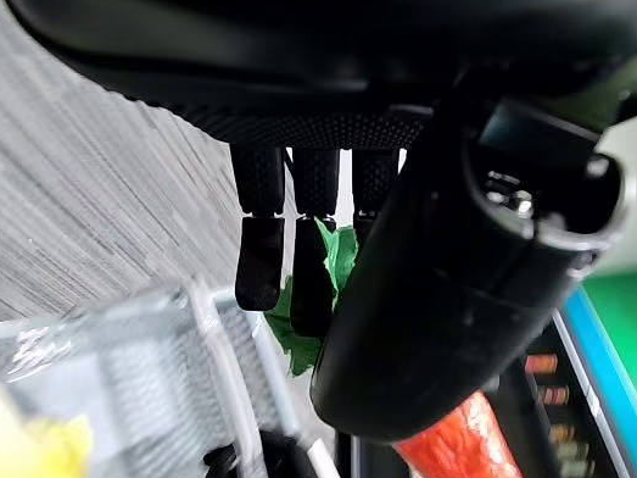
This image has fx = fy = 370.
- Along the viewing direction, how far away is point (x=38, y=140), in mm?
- About 894mm.
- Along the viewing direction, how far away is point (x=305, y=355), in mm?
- About 136mm.
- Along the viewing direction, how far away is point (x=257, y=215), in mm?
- About 141mm.
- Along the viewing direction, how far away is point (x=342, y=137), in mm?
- About 79mm.
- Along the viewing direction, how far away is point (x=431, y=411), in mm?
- About 67mm.
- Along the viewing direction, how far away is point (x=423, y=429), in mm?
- About 74mm.
